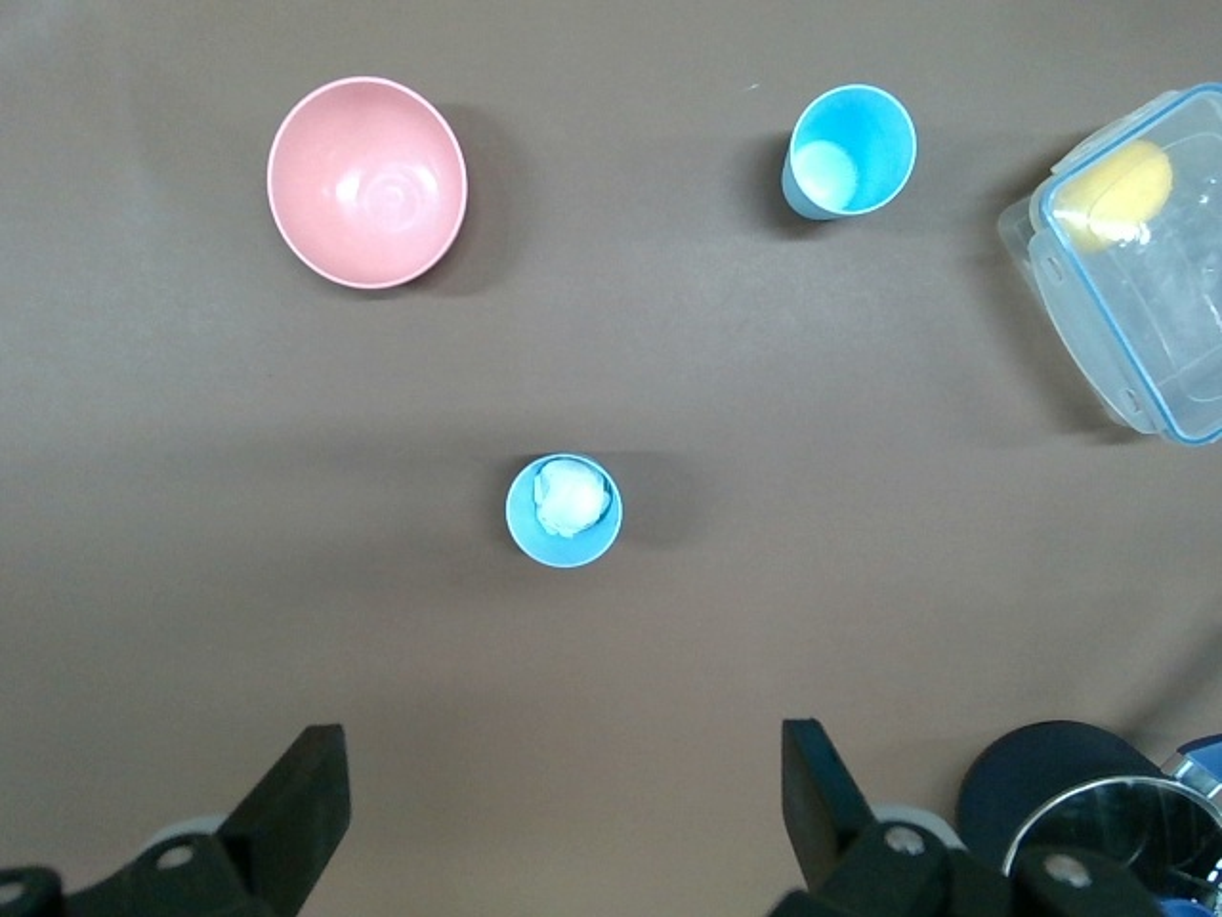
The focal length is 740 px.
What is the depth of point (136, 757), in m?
0.616
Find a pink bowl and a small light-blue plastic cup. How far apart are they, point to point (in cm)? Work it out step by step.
Pink bowl: pixel (367, 170), depth ≈ 52.4 cm
Small light-blue plastic cup: pixel (587, 545), depth ≈ 52.7 cm
Difference across the image ≈ 30.9 cm
Depth difference = 52.7 - 52.4 = 0.3 cm
Straight-line distance = √(difference across the image² + depth difference²) = √(30.9² + 0.3²) = 30.9 cm
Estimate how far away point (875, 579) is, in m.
0.569
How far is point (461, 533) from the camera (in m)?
0.576
